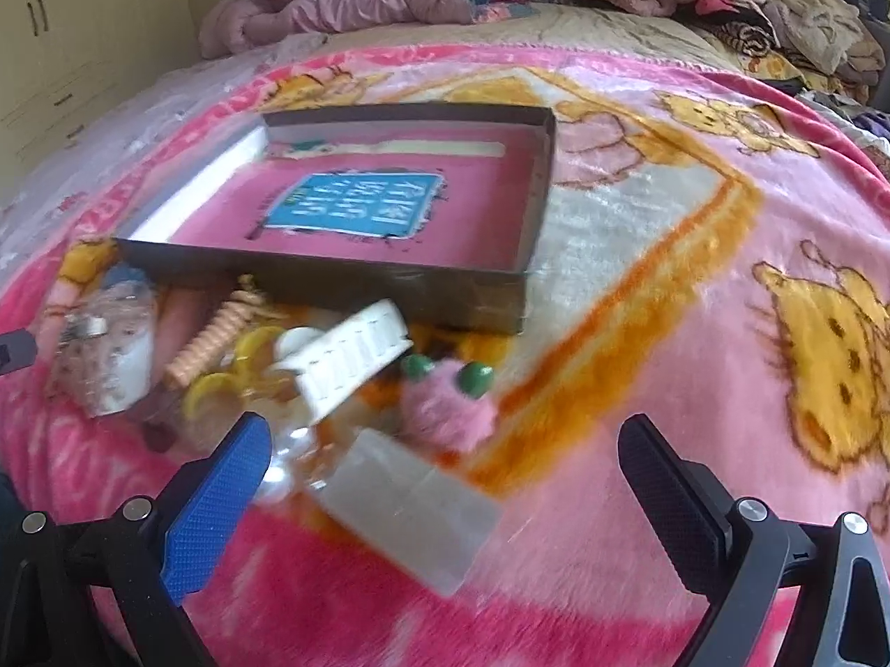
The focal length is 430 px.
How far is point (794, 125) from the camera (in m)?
0.39
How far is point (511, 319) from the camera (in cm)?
20.4
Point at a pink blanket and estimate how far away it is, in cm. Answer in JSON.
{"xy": [762, 233], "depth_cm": 25.1}
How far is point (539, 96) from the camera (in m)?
0.47
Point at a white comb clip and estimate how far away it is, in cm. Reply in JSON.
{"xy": [351, 362], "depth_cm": 17.6}
